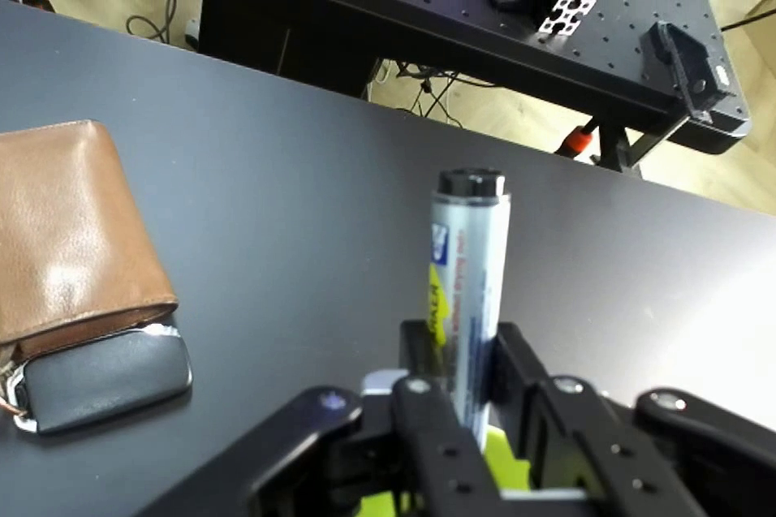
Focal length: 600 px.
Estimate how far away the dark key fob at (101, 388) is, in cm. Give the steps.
Real span ≈ 3.4 cm
Edge pixels: (87, 342), (110, 417)
Apparent span = √((110 - 87)² + (417 - 342)²) = 78 px
Depth = focal length × real span / apparent span = 600 × 3.4 / 78 = 26.2 cm
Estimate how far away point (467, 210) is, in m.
0.149
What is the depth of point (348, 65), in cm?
45.6
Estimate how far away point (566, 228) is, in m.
0.405
